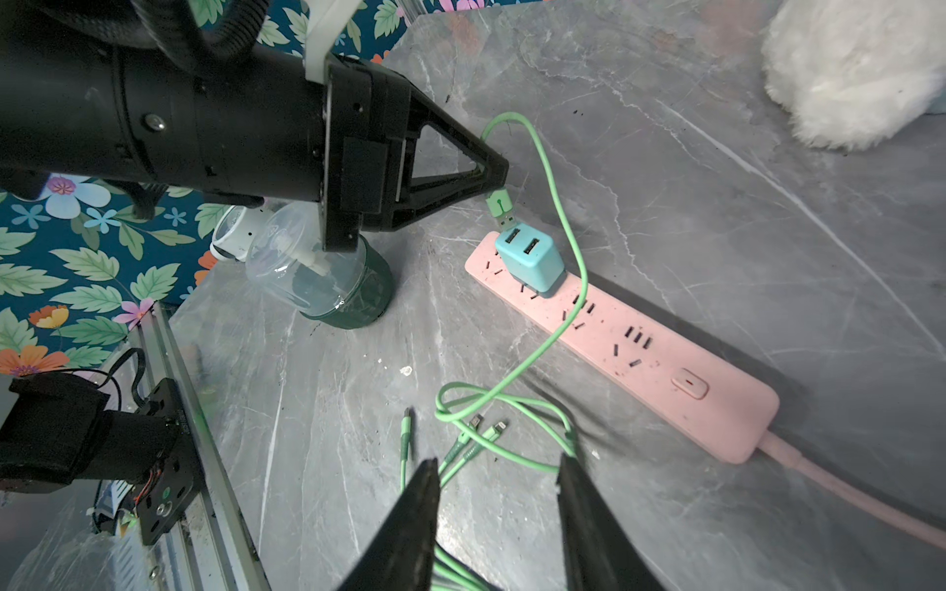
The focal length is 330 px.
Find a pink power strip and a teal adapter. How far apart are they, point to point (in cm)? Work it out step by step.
Pink power strip: pixel (721, 407), depth ≈ 17.8 cm
Teal adapter: pixel (527, 249), depth ≈ 22.0 cm
Difference across the image ≈ 12.9 cm
Depth difference = 22.0 - 17.8 = 4.2 cm
Distance = √(difference across the image² + depth difference²) = √(12.9² + 4.2²) = 13.6 cm
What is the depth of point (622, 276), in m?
0.263
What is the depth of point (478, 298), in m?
0.313
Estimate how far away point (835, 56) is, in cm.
19.5
